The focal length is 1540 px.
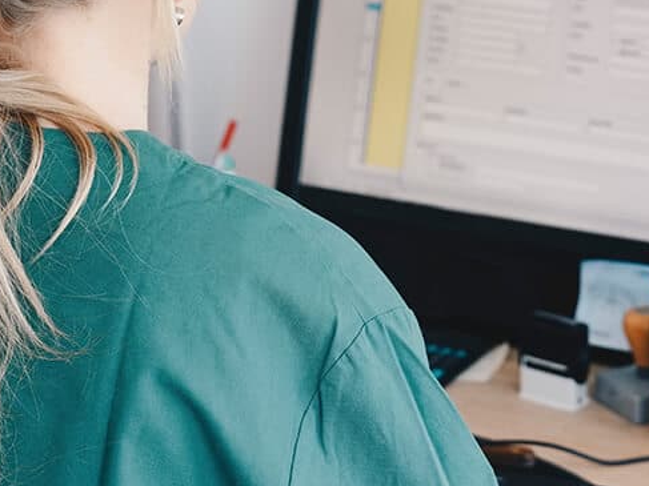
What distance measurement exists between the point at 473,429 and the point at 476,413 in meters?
0.04

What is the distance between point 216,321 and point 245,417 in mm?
50

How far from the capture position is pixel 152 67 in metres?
1.70

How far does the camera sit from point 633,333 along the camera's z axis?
52.4 inches

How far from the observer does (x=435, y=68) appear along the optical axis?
147cm

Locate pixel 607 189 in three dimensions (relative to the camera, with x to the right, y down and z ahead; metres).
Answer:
(0.26, -0.05, 1.40)

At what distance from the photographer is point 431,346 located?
1445 millimetres

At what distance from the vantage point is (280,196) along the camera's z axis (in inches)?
33.6

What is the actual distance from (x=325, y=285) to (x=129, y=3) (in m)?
0.23

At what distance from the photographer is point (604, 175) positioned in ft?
4.58

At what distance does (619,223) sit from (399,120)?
0.24 metres

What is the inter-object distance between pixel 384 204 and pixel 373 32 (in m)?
0.17

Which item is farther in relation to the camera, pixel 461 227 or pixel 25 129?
pixel 461 227

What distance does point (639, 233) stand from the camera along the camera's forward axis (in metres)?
1.38

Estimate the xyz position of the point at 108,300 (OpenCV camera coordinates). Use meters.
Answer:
(-0.11, 0.03, 0.79)

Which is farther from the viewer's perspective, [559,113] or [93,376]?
[559,113]

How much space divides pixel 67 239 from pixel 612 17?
2.38ft

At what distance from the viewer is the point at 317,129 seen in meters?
1.54

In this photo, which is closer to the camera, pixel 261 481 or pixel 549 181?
pixel 261 481

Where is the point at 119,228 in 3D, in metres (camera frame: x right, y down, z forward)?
(-0.11, -0.01, 0.80)

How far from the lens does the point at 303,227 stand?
0.81 meters
